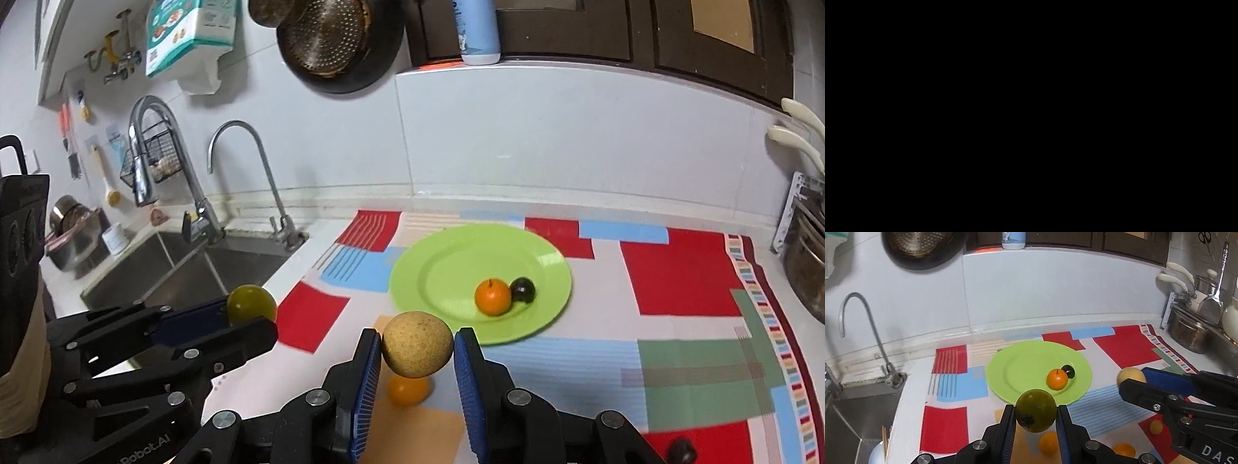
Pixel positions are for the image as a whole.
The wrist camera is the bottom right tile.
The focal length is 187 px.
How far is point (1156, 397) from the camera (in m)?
0.106
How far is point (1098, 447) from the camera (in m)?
0.075
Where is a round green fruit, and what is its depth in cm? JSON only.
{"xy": [1035, 413], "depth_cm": 10.4}
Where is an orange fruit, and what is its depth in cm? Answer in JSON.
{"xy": [1056, 378], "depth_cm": 34.4}
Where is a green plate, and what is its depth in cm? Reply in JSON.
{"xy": [1013, 375], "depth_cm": 38.9}
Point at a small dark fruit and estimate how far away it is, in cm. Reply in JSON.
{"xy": [1069, 371], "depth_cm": 37.3}
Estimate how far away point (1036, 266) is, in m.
0.414
